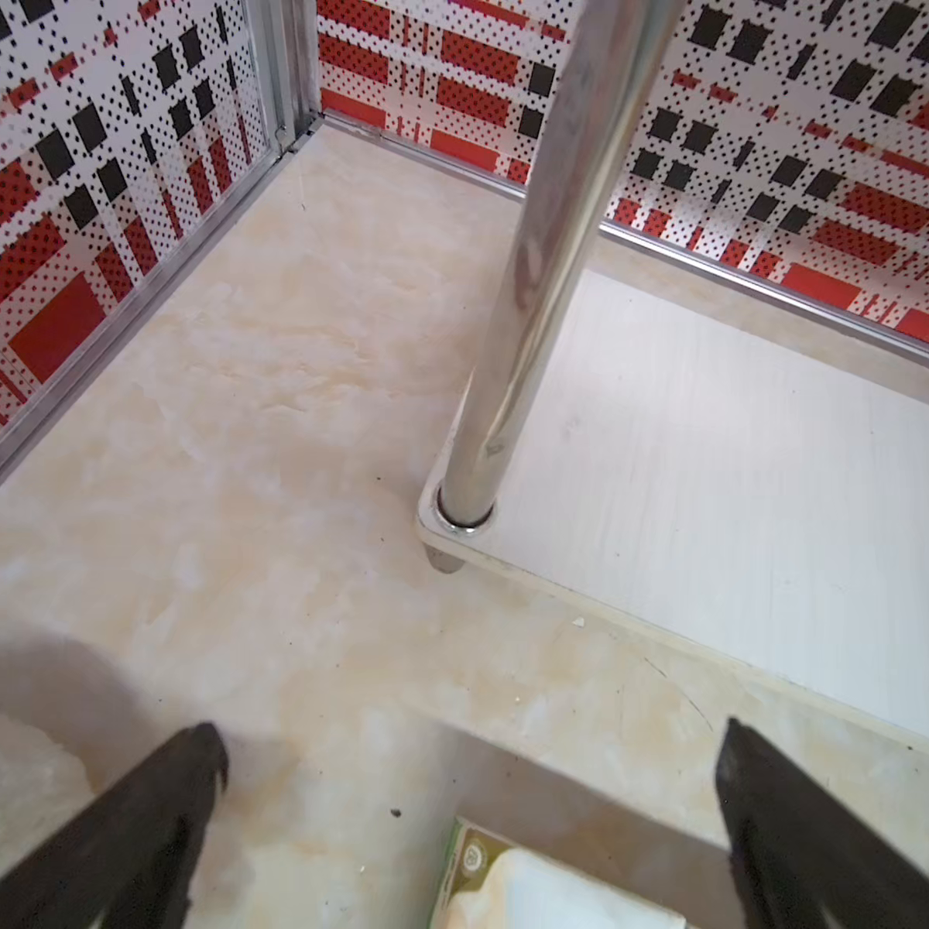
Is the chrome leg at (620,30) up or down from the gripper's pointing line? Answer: up
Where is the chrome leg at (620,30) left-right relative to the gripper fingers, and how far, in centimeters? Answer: 2.5 centimeters right
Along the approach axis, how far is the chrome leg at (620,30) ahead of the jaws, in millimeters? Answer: 40 millimeters
